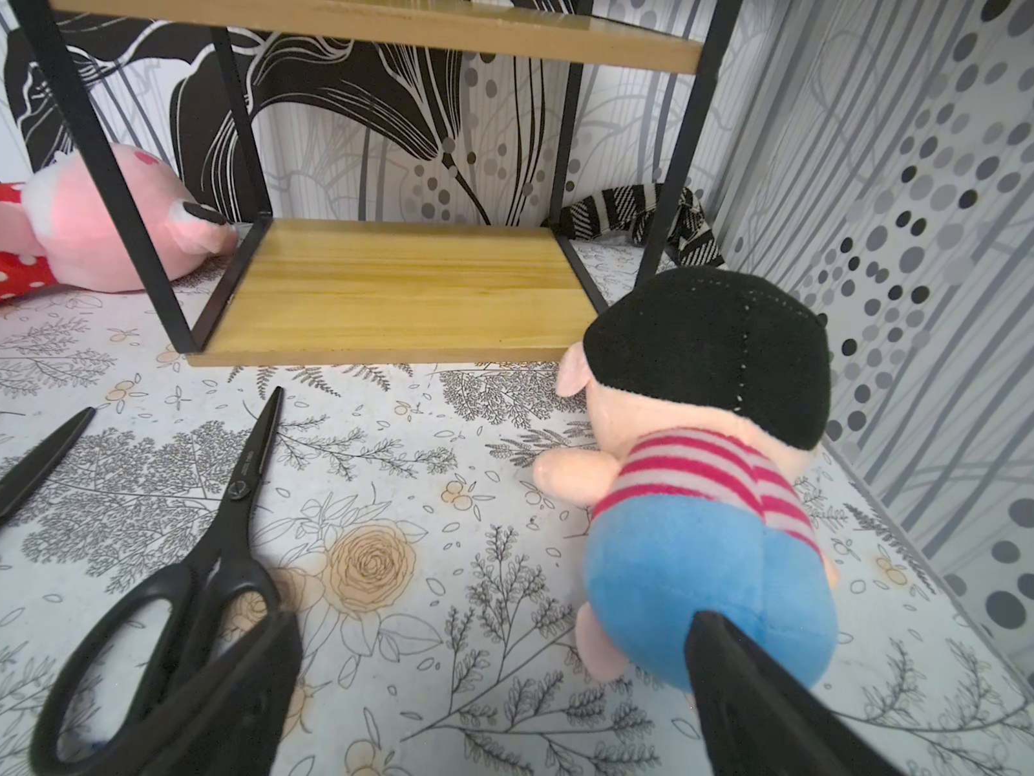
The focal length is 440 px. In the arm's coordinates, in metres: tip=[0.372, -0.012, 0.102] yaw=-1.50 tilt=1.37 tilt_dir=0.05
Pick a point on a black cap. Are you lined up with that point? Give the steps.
Black cap: at (709, 347)
Where the gripper would land if lowered vertically: (472, 761)
Gap right in the picture: about 0.090 m
Gap up in the picture: about 0.112 m
Picture right, in the arm's axes = (cos(yaw), sin(yaw)) = (cos(-1.50), sin(-1.50)) = (0.071, -0.997)
Picture up, in the arm's axes = (-sin(yaw), cos(yaw)) = (0.997, 0.071)
Move = gap right * picture right + gap up * picture up = 0.090 * (0.071, -0.997) + 0.112 * (0.997, 0.071) = (0.118, -0.082) m
Target = tip + move = (0.372, -0.012) + (0.118, -0.082) = (0.490, -0.094) m
Length of the move = sqrt(0.118^2 + (-0.082)^2) = 0.144 m
Lined up (within 0.02 m)? 0.144 >= 0.02, so no
